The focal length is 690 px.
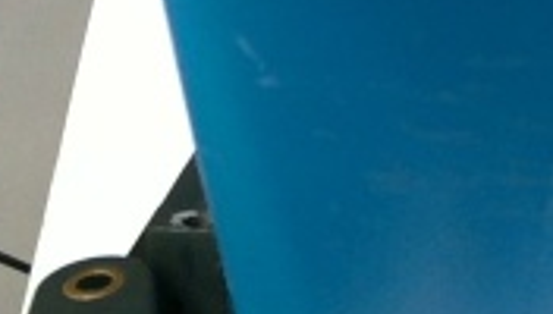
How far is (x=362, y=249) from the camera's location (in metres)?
0.054

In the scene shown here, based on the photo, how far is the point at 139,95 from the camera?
0.340 meters

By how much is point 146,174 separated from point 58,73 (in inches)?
48.59

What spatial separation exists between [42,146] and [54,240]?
42.78 inches

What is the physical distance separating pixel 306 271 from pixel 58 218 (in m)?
0.249

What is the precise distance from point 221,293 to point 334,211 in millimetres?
34

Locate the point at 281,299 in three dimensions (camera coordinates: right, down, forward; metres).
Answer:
(0.001, 0.013, 0.062)

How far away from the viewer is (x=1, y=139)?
133.4 centimetres

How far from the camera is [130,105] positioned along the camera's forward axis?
336 mm

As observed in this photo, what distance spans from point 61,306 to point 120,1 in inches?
13.81

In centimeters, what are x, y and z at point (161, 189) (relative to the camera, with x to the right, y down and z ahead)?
(-4.7, 1.3, 29.6)

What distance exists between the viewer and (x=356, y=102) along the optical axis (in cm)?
4.5

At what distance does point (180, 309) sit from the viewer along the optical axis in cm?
8.1

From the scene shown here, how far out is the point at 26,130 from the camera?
4.423 ft

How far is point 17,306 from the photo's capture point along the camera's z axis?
1086mm

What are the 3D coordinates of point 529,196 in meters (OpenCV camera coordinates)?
(0.018, 0.003, 0.046)

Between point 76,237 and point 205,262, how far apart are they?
212mm

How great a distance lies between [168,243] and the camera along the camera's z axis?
83mm
